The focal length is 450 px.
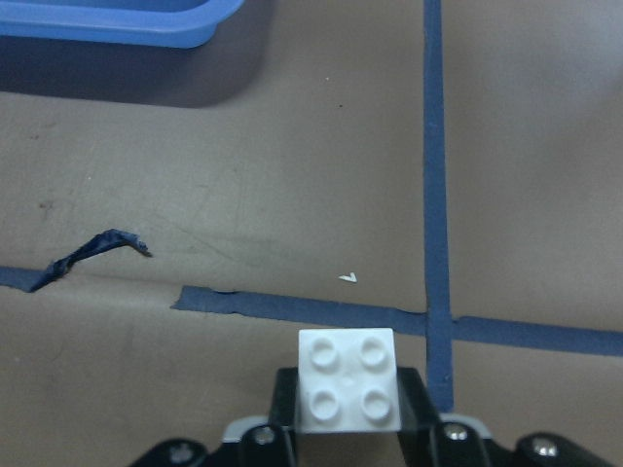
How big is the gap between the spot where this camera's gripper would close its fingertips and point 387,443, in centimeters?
2.3

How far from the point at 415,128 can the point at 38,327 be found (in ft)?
0.616

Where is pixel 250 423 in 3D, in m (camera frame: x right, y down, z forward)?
(-0.022, 0.067, 0.158)

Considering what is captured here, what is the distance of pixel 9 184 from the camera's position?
0.674 ft

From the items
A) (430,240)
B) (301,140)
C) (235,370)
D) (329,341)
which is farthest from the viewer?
(301,140)

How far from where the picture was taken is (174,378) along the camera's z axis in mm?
171

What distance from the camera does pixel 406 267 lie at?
7.57 inches

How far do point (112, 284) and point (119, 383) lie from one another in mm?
40

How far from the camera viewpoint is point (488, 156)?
0.714 ft

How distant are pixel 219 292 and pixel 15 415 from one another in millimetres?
85

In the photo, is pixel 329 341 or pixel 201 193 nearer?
pixel 329 341

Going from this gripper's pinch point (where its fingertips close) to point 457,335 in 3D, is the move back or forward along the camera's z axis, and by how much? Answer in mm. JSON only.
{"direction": "forward", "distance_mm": 20}

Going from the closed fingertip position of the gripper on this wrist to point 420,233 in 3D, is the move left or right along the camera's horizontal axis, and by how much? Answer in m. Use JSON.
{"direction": "right", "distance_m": 0.035}

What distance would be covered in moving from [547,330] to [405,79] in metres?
0.140

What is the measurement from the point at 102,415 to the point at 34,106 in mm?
155

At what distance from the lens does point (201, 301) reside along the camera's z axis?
18.4 centimetres

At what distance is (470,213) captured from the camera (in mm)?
204

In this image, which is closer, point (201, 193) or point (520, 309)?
point (520, 309)

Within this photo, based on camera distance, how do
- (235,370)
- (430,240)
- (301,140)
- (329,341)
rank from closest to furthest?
(329,341) < (235,370) < (430,240) < (301,140)

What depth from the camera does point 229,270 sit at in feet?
0.623

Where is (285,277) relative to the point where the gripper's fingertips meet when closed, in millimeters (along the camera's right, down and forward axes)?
(-23, -39, 29)

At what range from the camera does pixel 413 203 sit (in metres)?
0.206

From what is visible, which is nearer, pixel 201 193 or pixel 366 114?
pixel 201 193

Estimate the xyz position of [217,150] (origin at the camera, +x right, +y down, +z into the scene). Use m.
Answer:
(-0.046, -0.040, 0.216)

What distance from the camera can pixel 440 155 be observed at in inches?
8.55

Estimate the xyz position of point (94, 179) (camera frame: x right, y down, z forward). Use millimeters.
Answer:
(-100, -25, 207)
